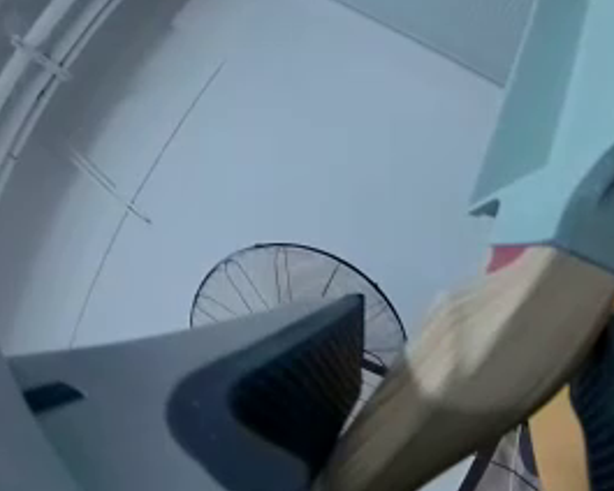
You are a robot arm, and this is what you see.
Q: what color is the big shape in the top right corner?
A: light blue
Q: What depth does the camera see pixel (269, 147) at? Reply in plain English.
A: 5.5 ft or so.
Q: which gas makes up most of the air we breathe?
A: nitrogen
Q: So how far away from us is pixel (212, 47) in this picture? Reply in plain English.
A: That's 5.9 ft.
Q: Can you tell how far pixel (371, 105) is from the camera? Reply in plain English.
A: Pixel (371, 105) sits about 5.0 ft away.
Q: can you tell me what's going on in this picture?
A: it's a blurry close-up with a dark ribbed piece at the bottom, a tan shape below a pale blue one on the right, and a round thing with thin spokes against a pale background.
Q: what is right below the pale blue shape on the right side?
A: a tan, angular object
